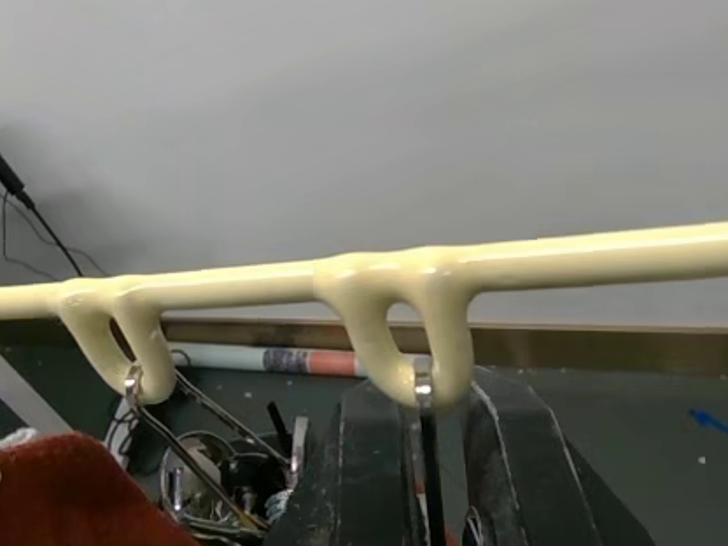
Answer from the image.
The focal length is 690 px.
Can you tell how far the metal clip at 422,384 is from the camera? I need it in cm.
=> 7.9 cm
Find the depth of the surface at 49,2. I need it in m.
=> 0.944 m
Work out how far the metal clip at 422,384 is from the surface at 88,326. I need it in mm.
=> 47 mm
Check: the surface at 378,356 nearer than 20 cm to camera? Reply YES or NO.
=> YES
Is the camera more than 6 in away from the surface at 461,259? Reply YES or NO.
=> NO
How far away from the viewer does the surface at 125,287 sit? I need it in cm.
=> 8.9 cm
